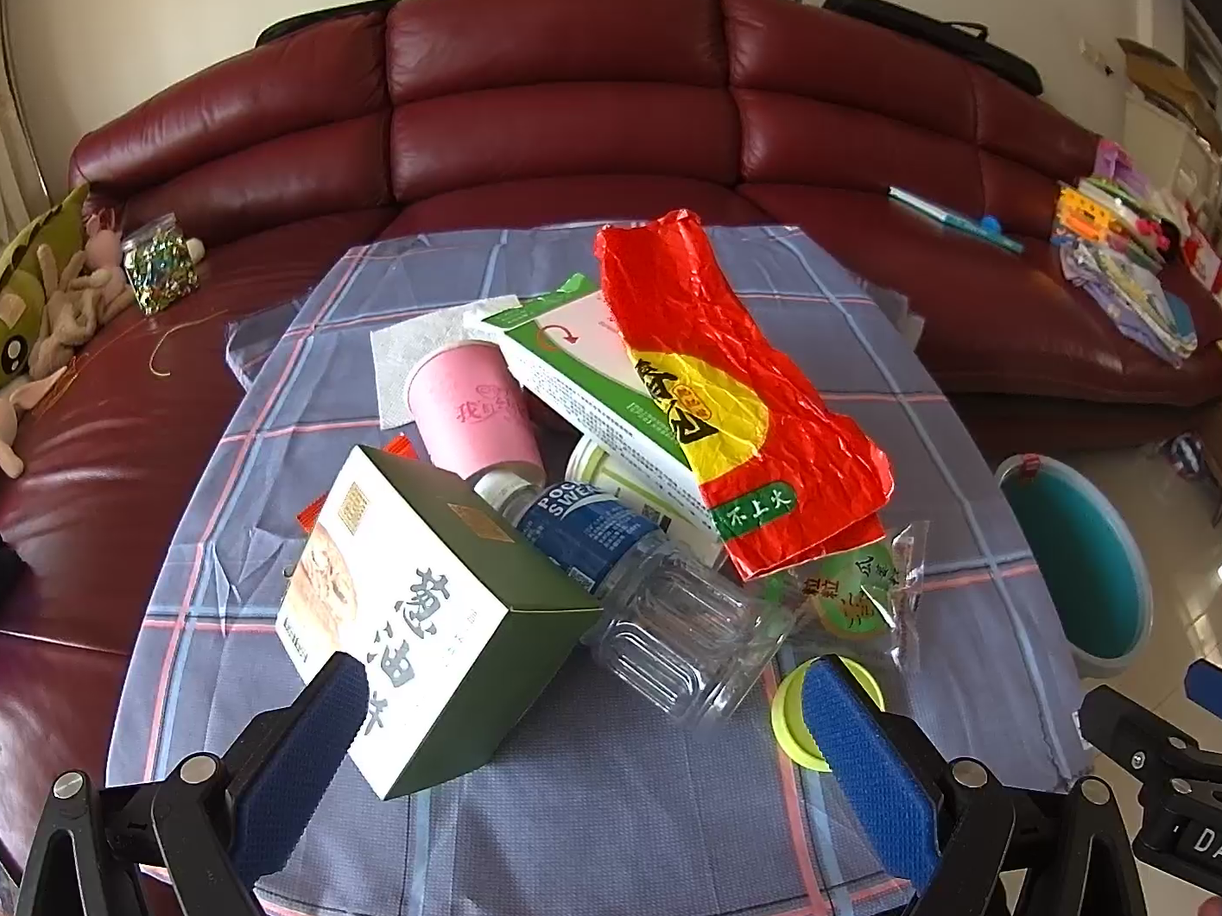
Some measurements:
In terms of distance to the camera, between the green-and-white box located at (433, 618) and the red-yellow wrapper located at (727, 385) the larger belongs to the red-yellow wrapper.
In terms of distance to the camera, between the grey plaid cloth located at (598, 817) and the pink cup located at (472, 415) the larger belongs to the pink cup.
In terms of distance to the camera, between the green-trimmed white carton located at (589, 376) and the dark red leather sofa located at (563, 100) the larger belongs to the dark red leather sofa.
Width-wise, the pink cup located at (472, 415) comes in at 6.0 cm.
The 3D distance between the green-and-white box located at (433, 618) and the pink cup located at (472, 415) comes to 13.8 cm.
